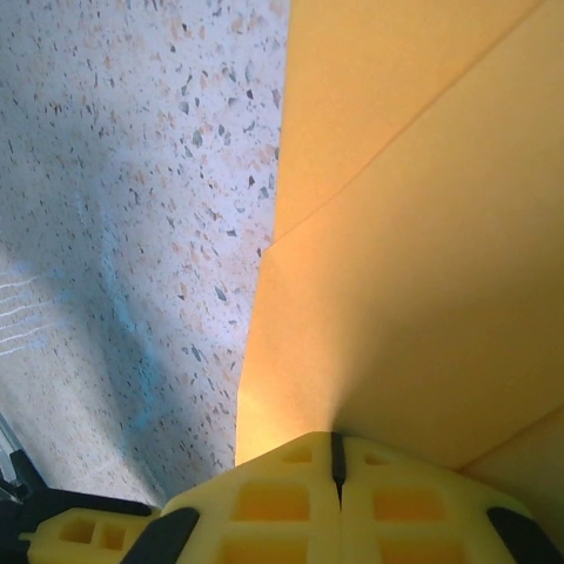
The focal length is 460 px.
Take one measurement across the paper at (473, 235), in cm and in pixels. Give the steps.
Physical size ≈ 5.6 cm
Edge pixels: (473, 66), (473, 458)
Size in the image = 458 - 66 = 392 px
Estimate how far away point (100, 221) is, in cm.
14.6
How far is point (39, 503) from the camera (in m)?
0.15
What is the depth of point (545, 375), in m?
0.06
